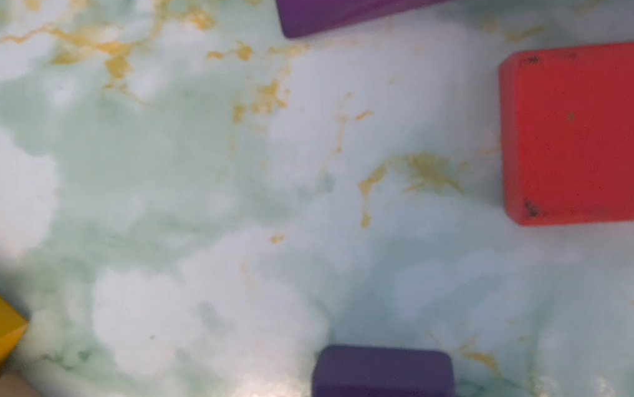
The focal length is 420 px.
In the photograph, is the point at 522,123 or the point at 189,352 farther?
the point at 189,352

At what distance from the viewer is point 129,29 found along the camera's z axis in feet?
0.331

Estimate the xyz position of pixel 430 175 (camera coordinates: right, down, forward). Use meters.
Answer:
(0.026, -0.005, 0.091)

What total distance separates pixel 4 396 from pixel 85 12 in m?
0.088

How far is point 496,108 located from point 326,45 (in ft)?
0.129

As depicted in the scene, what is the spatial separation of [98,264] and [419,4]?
9.5 cm

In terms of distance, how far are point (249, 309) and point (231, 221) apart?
2.1cm

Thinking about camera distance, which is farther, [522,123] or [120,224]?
[120,224]

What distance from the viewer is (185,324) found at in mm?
109

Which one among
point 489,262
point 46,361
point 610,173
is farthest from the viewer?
point 46,361

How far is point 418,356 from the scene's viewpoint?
0.296ft

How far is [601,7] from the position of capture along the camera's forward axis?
0.257ft

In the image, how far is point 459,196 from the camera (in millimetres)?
91

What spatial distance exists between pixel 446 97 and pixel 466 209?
0.078 ft

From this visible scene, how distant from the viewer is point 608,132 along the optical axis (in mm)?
69

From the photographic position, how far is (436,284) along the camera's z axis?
0.095 m

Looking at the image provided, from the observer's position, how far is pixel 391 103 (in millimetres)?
91

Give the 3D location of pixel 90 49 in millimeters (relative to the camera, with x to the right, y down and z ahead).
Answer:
(-52, -32, 104)

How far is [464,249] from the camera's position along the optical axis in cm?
9.2

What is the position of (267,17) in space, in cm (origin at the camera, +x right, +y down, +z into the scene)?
(-1.0, -3.8, 9.4)

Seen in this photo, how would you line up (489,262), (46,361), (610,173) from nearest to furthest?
(610,173)
(489,262)
(46,361)

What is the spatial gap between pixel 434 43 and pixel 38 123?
95 mm

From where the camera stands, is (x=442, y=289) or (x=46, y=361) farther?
(x=46, y=361)
